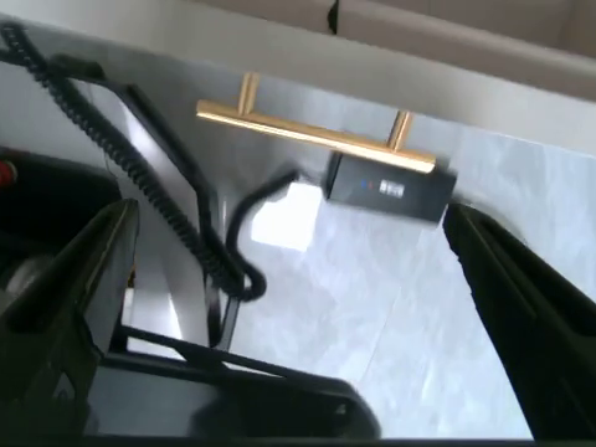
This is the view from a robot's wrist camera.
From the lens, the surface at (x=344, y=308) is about 32.6 inches away.
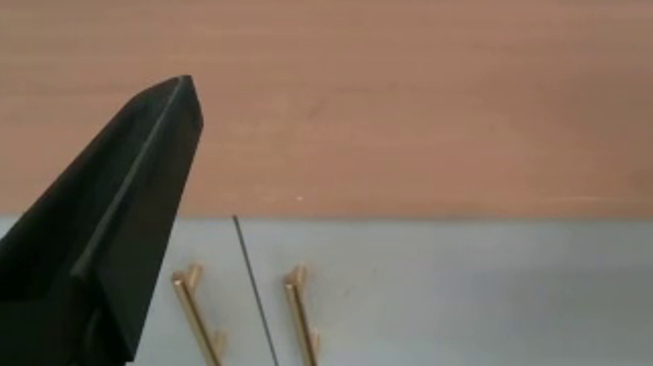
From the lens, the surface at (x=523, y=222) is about 15.6 inches away.
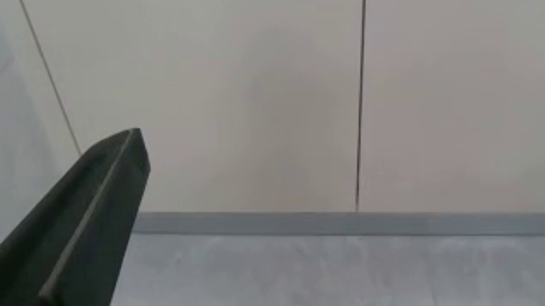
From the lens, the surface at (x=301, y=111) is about 28.9 inches away.
